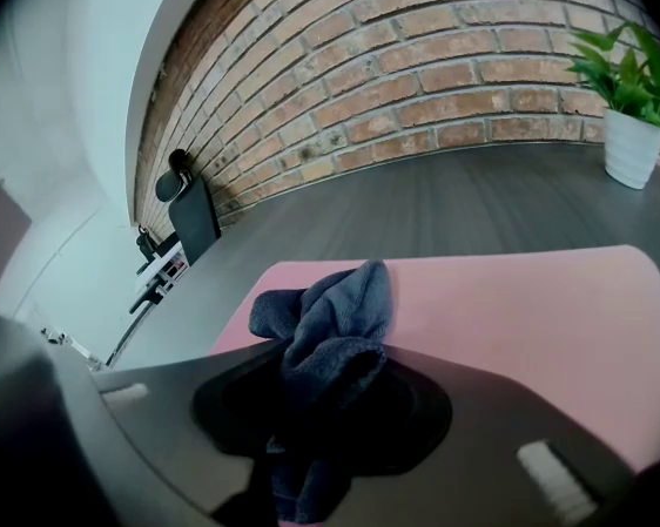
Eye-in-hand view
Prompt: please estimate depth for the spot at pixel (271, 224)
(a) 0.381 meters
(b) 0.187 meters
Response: (a) 0.381 meters

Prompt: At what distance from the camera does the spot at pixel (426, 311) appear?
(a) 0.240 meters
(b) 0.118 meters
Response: (b) 0.118 meters

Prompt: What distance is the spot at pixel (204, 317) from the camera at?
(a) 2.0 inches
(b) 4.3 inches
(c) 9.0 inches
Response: (c) 9.0 inches

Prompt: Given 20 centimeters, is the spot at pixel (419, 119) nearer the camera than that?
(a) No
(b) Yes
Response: (a) No

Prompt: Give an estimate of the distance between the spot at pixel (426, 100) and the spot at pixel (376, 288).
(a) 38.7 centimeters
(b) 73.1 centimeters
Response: (a) 38.7 centimeters

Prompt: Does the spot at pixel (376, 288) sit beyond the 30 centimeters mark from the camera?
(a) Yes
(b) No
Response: (b) No

